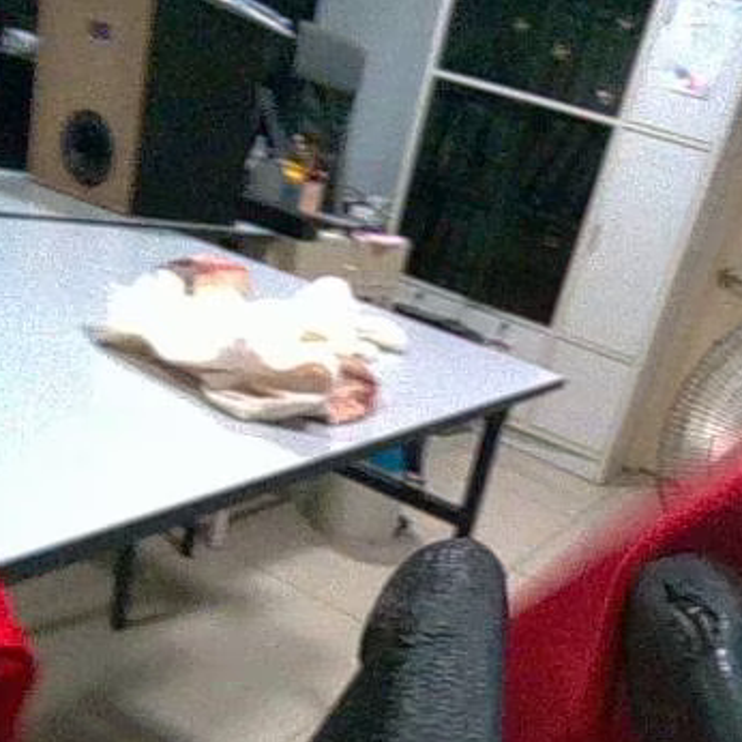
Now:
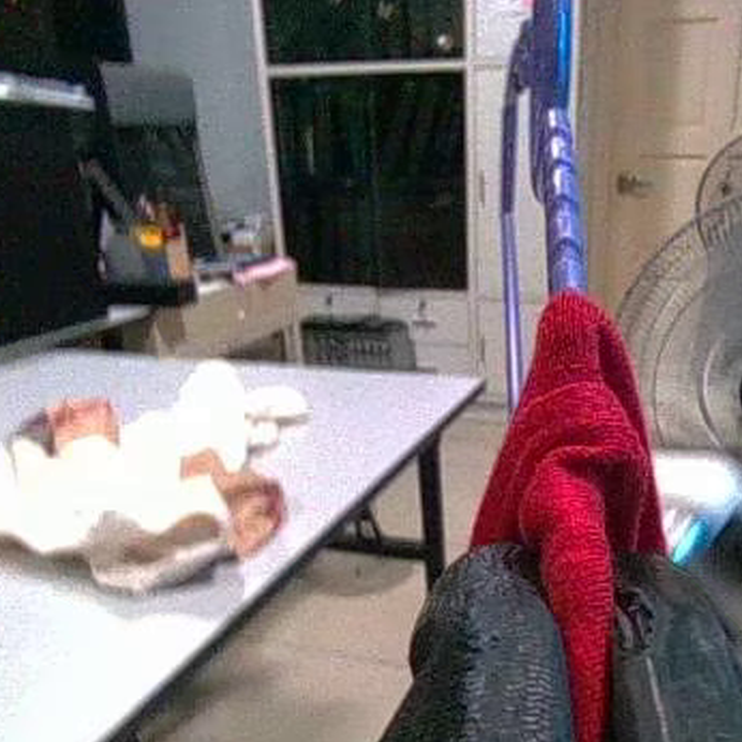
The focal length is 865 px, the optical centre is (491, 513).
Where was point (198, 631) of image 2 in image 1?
[286, 458]
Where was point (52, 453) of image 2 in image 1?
[189, 292]
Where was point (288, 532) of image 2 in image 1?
[374, 421]
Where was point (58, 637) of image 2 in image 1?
[168, 424]
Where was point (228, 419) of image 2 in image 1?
[339, 324]
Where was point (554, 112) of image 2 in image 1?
moved
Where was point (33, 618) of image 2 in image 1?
[147, 405]
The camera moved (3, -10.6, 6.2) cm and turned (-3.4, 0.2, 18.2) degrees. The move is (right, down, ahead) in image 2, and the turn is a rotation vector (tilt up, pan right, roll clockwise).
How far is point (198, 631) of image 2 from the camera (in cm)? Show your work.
Match in image 1: (286, 458)
Lens distortion: small
With the camera's turn undone = (286, 458) rotated by (3.4, -0.2, -18.2) degrees = (267, 475)
Parallax in y = 475 - 631 = -156 px
Pixels from centre = 475 - 513 = -38 px
Depth = (focal length * move down - pixels from centre * move ahead) / parallax = (865 * (-10.6) - (-38) * 6.2) / (-156) = (-9169 - (-235.6)) / (-156) = -8933.4 / (-156) = 57.3 cm
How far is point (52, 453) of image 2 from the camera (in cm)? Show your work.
Match in image 1: (189, 292)
Lens distortion: small
With the camera's turn undone = (189, 292) rotated by (3.4, -0.2, -18.2) degrees = (119, 345)
Parallax in y = 345 - 453 = -108 px
Pixels from centre = 345 - 513 = -168 px
Depth = (focal length * move down - pixels from centre * move ahead) / parallax = (865 * (-10.6) - (-168) * 6.2) / (-108) = (-9169 - (-1041.6)) / (-108) = -8127.4 / (-108) = 75.3 cm
